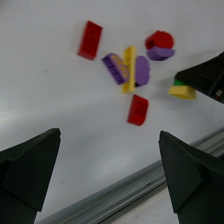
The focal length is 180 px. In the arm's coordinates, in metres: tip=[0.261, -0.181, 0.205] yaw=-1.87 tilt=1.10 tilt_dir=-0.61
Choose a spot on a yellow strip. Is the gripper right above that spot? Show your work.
Yellow strip: pixel (131, 69)
Going straight down, the gripper lands at: (54, 135)
Error right in the picture ≈ 0.133 m
Error up in the picture ≈ 0.132 m
Picture right, in the arm's axes = (cos(yaw), sin(yaw)) = (cos(-1.87), sin(-1.87)) = (-0.295, -0.956)
Picture up, in the arm's axes = (-sin(yaw), cos(yaw)) = (0.956, -0.295)
Move = error right × picture right + error up × picture up = 0.133 × (-0.295, -0.956) + 0.132 × (0.956, -0.295) = (0.087, -0.166) m
Target = tip + move = (0.261, -0.181) + (0.087, -0.166) = (0.348, -0.347) m
Distance to move = √(0.087² + (-0.166)²) = 0.187 m
Lined up (within 0.02 m)? 0.187 ≥ 0.02, so no
